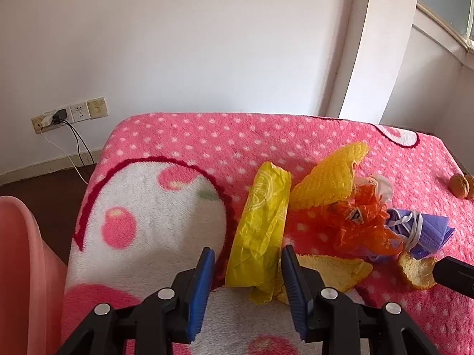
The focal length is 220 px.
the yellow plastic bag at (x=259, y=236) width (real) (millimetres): 28
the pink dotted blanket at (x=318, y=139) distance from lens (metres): 0.23
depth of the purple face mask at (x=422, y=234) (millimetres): 127
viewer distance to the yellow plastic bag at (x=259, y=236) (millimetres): 120
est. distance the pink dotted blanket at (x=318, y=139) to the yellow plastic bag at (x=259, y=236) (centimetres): 16
